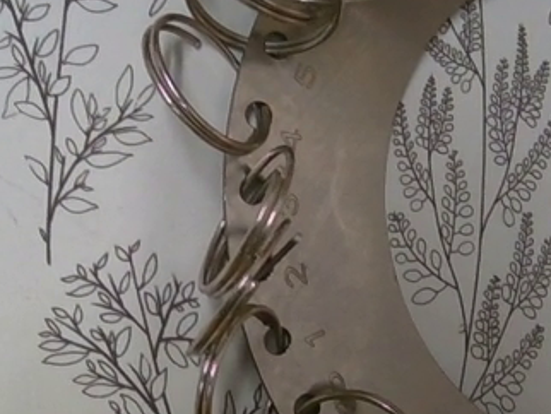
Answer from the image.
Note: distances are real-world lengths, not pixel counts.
Going straight from point [355, 377] to point [536, 139] covers 0.06 metres.
The distance from the camera to point [536, 139] is 0.13 metres.
Of point [86, 242] and point [413, 132], the one with the larger depth is point [413, 132].
From the camera's viewpoint, the closer of point [171, 171] and point [491, 41] is point [171, 171].
Taking depth into account, point [491, 41] and point [86, 242] are 0.08 metres apart.
The distance separating point [171, 171] and point [413, 132] is roughly 0.04 metres.
The z-distance from the camera to point [199, 315] is 0.10 metres.
